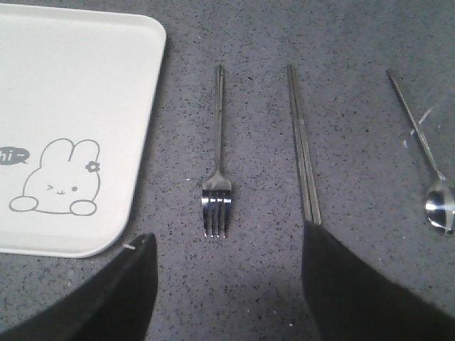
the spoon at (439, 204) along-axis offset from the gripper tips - 17 centimeters.
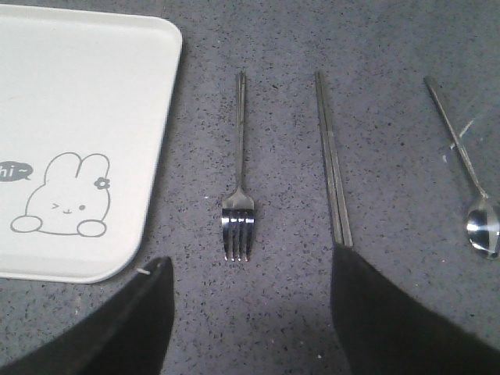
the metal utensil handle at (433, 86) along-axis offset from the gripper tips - 28 centimeters.
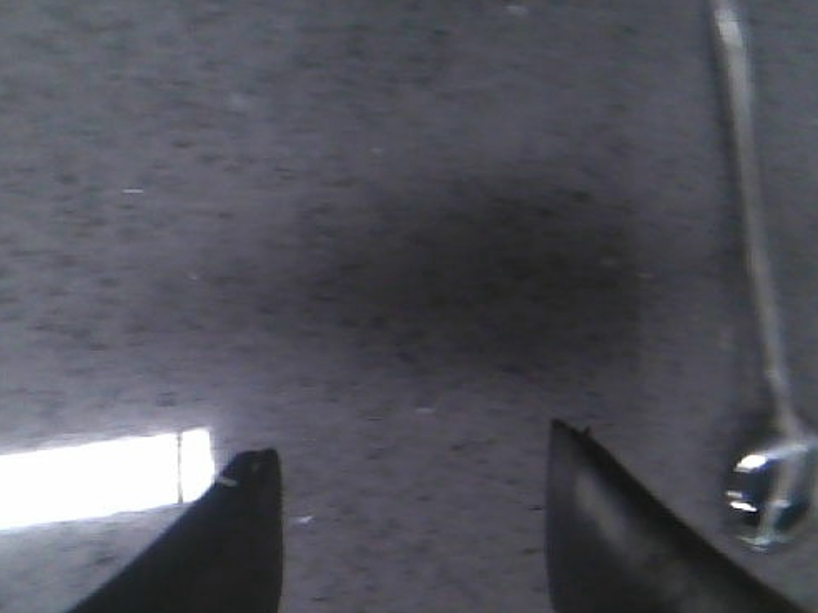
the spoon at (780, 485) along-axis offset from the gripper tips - 13 centimeters.
